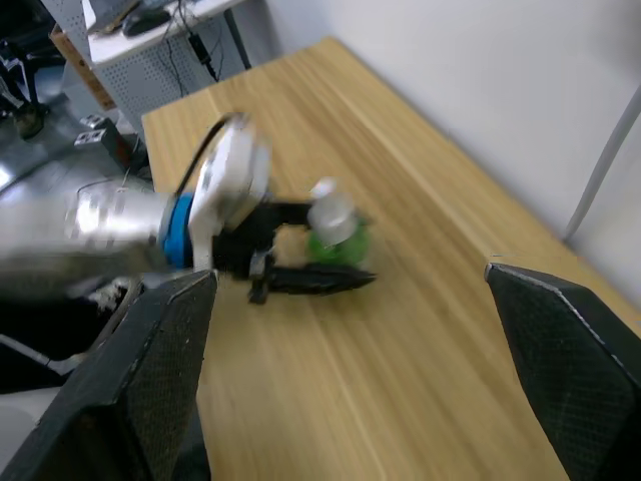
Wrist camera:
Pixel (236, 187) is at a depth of 0.217 meters.
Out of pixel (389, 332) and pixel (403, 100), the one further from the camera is pixel (403, 100).
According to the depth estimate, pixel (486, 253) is 0.300 meters from the camera.
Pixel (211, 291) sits 0.097 meters from the camera.
